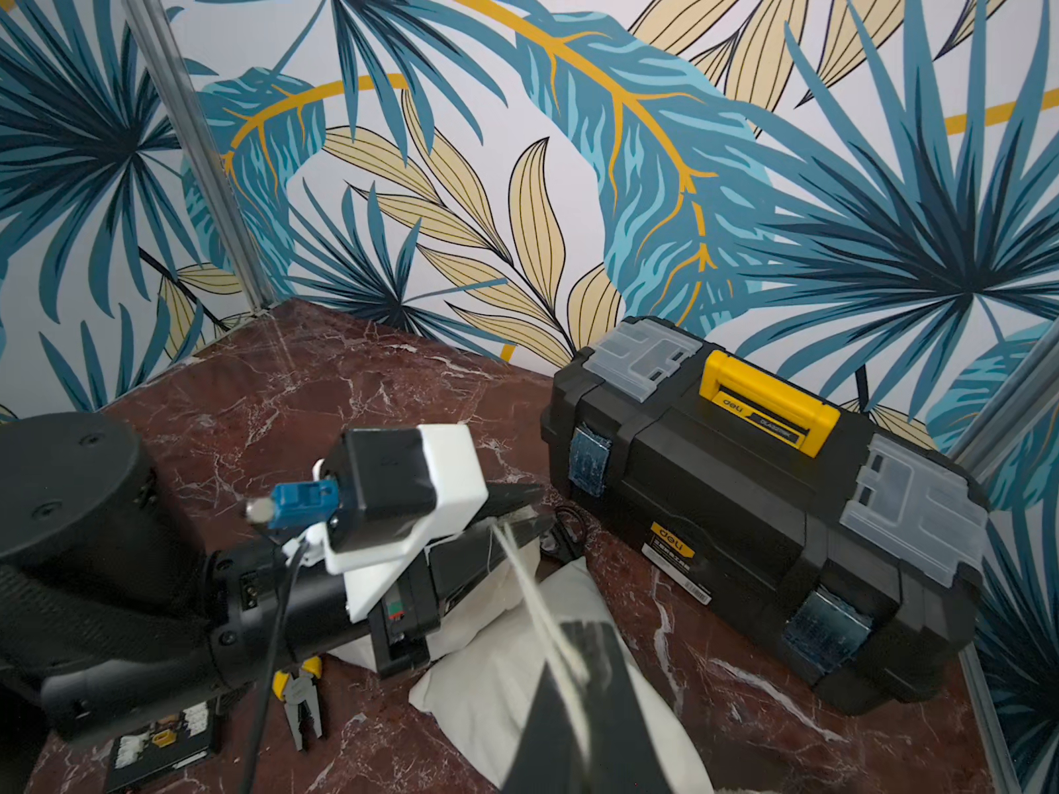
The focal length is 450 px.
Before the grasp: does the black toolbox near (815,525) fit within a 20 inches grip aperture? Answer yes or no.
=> Yes
